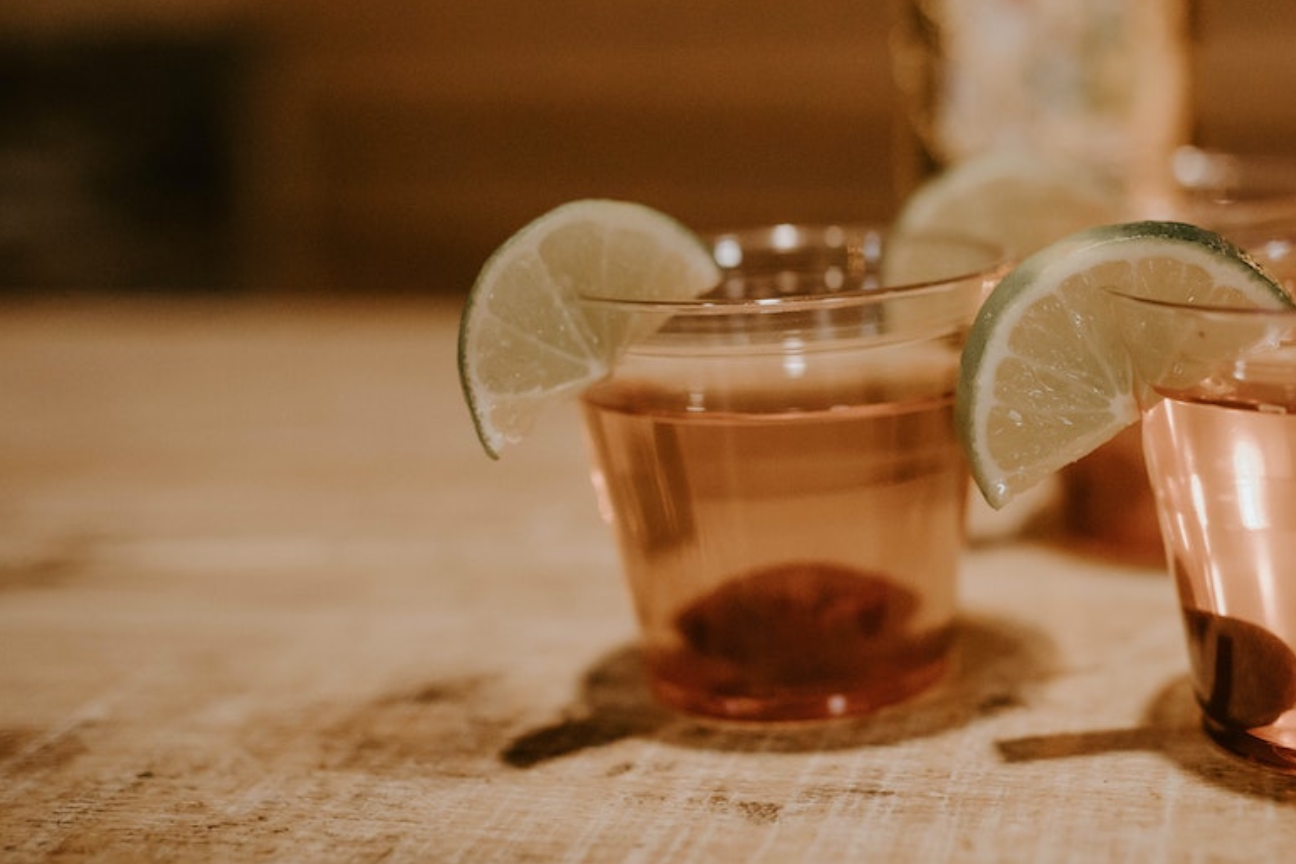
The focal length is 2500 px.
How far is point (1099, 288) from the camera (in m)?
0.304
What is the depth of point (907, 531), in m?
0.336
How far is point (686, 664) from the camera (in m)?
0.335
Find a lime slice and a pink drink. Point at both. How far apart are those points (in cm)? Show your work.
Lime slice: pixel (1077, 344), depth ≈ 30.7 cm
Pink drink: pixel (791, 470), depth ≈ 32.9 cm
Offset across the image ≈ 4.1 cm
Depth offset = 32.9 - 30.7 = 2.2 cm
Distance = sqrt(offset across the image^2 + depth offset^2) = sqrt(4.1^2 + 2.2^2) = 4.7 cm
